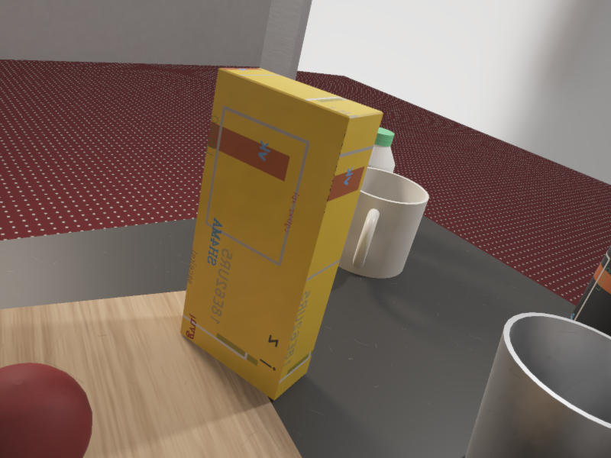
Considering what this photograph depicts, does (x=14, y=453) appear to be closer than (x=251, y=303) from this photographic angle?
Yes

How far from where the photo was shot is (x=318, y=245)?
0.866ft

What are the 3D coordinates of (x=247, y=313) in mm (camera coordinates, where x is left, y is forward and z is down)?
(36, 302, 51)

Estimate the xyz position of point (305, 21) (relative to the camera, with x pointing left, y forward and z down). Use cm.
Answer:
(-0.1, 179.7, -75.1)

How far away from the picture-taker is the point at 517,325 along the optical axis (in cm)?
27.8

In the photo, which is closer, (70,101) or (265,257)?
(265,257)

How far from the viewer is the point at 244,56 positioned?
5.174 m

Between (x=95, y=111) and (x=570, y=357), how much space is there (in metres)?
2.936

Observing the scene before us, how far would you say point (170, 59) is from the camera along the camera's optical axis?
444.3cm

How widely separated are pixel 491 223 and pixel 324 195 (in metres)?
2.574

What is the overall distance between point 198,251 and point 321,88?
5034mm

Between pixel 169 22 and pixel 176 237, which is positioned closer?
pixel 176 237

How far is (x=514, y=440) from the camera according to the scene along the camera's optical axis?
0.802 ft

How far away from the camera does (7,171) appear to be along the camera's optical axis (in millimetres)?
1918

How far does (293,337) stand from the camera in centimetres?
29.1

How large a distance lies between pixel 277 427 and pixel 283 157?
0.157 m

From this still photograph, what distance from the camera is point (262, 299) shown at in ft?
0.959
